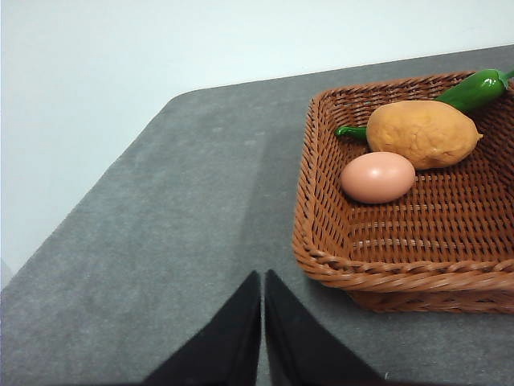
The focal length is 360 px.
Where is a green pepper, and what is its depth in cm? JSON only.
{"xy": [475, 88], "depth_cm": 34.3}
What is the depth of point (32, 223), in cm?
91.8
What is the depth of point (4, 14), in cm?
69.1
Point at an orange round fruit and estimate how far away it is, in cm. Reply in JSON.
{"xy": [423, 133], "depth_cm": 30.7}
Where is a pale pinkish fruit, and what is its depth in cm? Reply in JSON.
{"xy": [377, 177], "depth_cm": 29.2}
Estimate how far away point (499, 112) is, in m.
0.343
